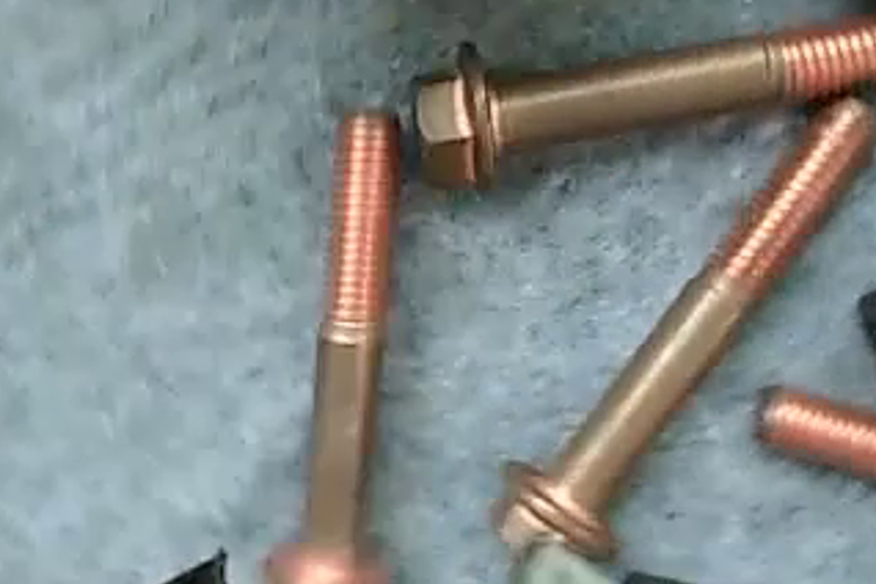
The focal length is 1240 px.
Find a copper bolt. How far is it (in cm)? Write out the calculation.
Location: (549, 505)
Endpoints: (540, 540), (819, 114)
Size in the image = sqrt((819 - 540)**2 + (540 - 114)**2) = 509 px
Real size ~ 6.7 cm
Depth = focal length * real size / size in the image = 1240 * 6.7 / 509 = 16.3 cm
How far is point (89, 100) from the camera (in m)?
0.180
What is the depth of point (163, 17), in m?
0.176
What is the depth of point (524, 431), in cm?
18.5
